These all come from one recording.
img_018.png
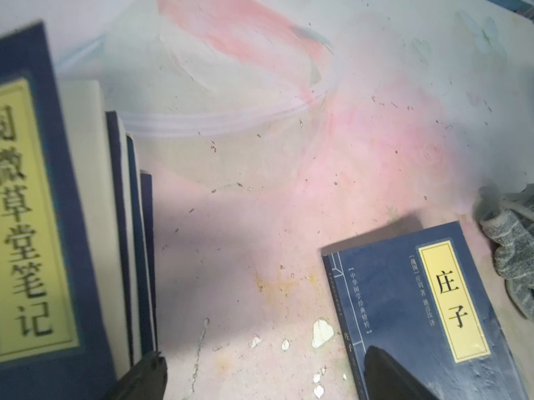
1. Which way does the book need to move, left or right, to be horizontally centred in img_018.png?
Left.
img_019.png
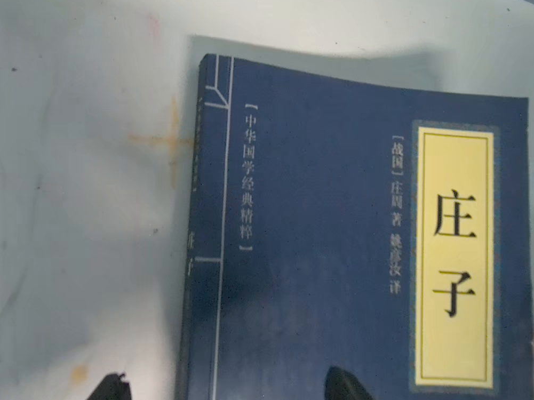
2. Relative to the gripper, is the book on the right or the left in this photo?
Right.
